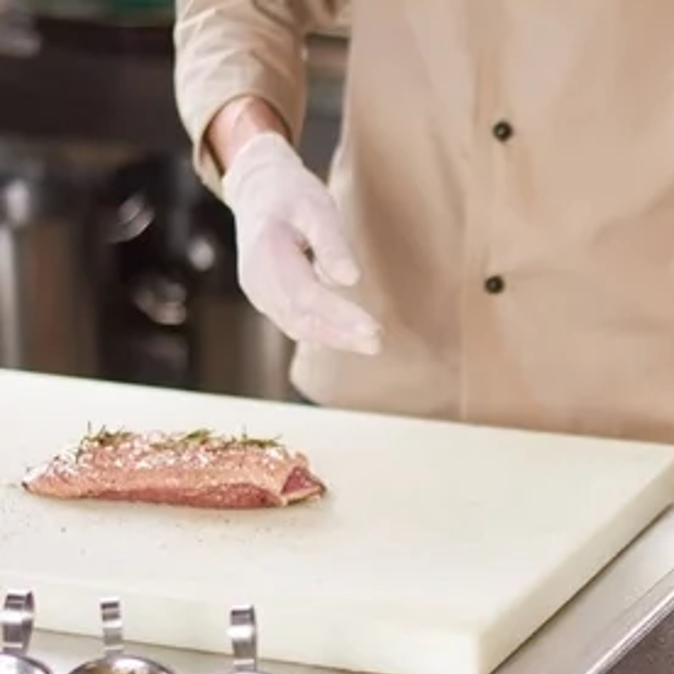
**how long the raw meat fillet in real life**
0.18 m.

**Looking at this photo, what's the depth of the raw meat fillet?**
2.25 m.

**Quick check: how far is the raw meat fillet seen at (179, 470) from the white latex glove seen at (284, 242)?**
0.18 m.

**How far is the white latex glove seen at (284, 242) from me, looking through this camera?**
2.34 m.

